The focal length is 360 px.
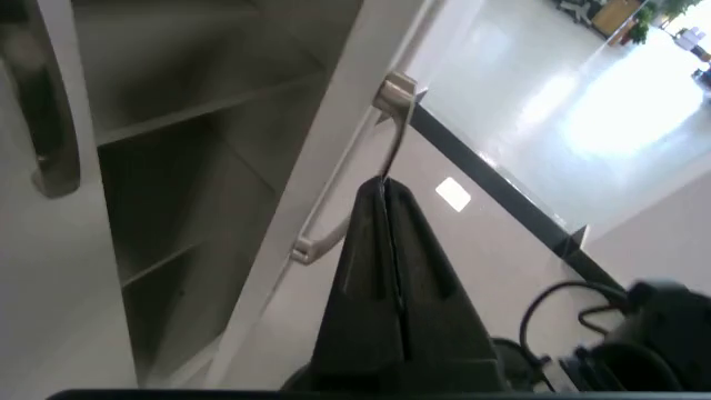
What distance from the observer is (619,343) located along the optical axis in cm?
22.5

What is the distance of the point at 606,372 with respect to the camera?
0.227m

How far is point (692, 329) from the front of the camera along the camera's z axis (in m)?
0.212
